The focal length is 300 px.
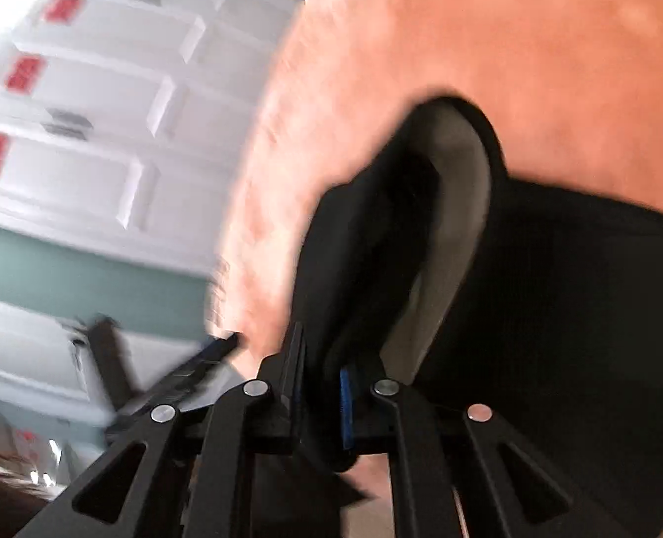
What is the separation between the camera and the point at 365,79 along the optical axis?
14.03 inches

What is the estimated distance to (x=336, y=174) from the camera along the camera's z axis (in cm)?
36.7

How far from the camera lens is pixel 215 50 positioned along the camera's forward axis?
110.0 cm

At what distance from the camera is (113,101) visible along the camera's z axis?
2.891 feet

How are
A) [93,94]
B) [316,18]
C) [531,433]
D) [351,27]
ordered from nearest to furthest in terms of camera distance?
1. [531,433]
2. [351,27]
3. [316,18]
4. [93,94]

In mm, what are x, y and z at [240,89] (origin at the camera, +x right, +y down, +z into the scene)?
(-425, -845, 1212)

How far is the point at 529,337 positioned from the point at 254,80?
1532 millimetres

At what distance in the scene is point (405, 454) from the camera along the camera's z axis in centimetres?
5.6

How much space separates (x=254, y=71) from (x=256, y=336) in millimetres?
1356

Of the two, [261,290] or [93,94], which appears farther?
[93,94]

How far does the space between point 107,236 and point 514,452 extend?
1.31m

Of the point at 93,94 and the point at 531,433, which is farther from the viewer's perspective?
the point at 93,94

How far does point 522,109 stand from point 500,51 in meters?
0.08

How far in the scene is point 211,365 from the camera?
21.9 centimetres

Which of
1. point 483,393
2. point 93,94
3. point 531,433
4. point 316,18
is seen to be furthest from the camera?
point 93,94

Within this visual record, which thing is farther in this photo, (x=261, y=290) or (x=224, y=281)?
(x=224, y=281)

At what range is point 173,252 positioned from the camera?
1.13m

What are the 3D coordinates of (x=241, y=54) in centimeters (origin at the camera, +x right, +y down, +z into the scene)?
(-43.7, -105.7, 117.9)

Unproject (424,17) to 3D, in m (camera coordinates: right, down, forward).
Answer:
(0.124, -0.321, 0.277)

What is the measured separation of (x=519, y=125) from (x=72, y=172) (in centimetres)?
136.5

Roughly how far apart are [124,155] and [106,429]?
1186 millimetres

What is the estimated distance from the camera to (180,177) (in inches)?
43.91

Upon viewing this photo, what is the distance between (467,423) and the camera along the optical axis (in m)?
0.07
